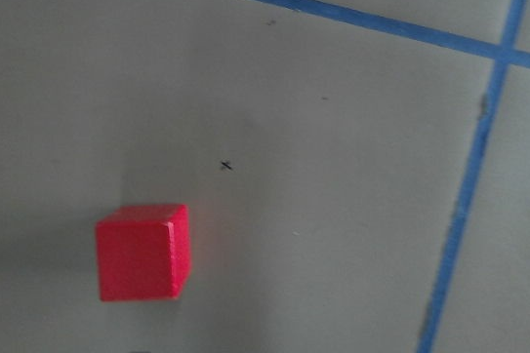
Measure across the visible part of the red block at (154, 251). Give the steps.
Actual size ≈ 5.9 cm
Opposite edges: (97, 254), (188, 250)
Apparent size = sqrt((188 - 97)^2 + (254 - 250)^2) = 91 px
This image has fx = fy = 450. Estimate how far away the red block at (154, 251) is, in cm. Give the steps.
Distance from the camera = focal length * actual size / apparent size = 450 * 5.9 / 91 = 29.2 cm
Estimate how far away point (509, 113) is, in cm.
30.9
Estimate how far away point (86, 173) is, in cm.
32.9
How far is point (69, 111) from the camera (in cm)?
32.8
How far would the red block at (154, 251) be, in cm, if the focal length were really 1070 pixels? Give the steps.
Distance from the camera = focal length * actual size / apparent size = 1070 * 5.9 / 91 = 69.4 cm
